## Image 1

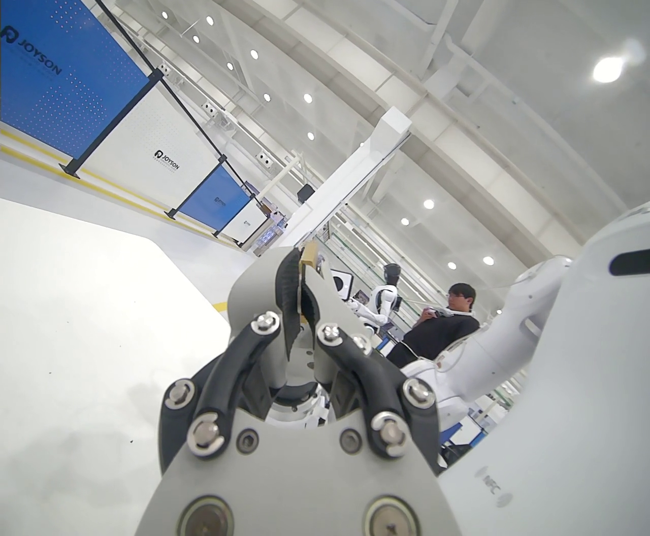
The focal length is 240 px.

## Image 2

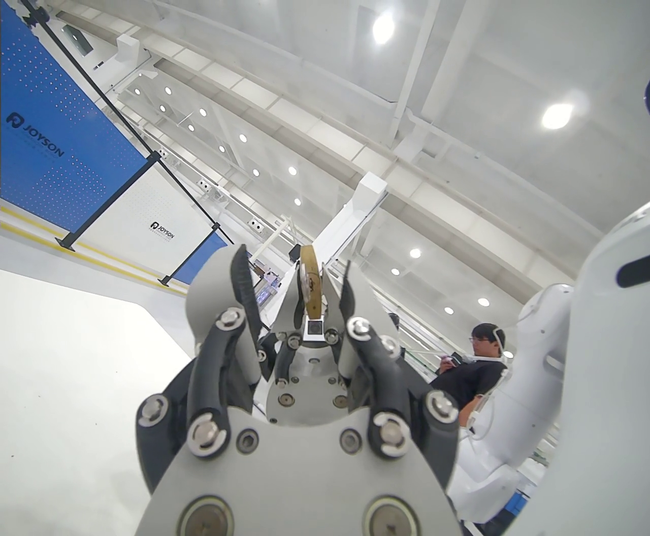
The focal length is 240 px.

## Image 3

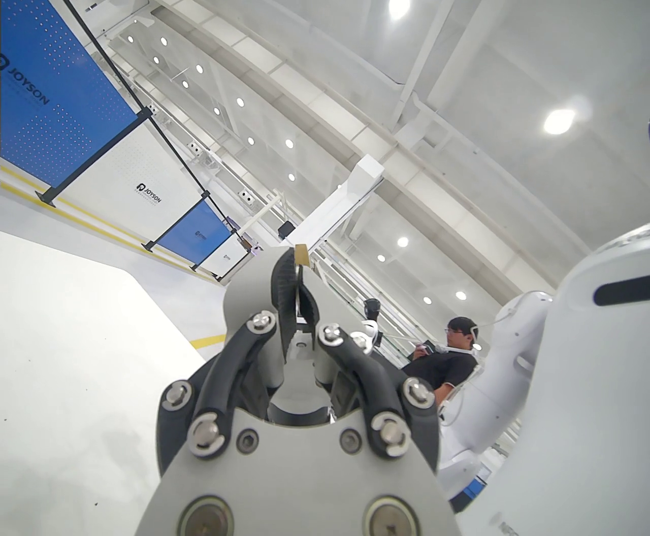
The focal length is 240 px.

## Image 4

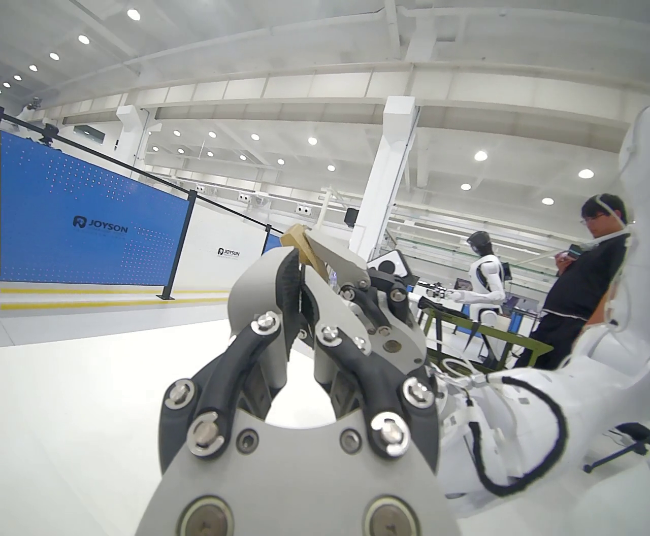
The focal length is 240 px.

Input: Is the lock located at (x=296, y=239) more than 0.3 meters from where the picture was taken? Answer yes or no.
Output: no
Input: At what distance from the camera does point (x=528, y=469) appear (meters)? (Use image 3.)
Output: Estimated at 0.18 meters.
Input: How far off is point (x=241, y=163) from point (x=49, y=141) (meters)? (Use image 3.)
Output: Somewhere around 5.25 meters.
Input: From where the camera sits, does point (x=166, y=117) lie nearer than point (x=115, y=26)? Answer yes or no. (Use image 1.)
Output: no
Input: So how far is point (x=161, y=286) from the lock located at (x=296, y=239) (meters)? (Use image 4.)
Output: They're about 2.72 meters apart.
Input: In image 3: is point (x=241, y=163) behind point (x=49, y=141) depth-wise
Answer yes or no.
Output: yes
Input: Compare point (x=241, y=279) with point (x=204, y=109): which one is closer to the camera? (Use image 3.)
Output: That's point (x=241, y=279).
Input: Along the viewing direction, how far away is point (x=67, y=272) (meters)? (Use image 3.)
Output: Maybe 0.44 meters.
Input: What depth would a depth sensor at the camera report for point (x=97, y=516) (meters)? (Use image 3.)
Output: It's about 0.19 meters away.
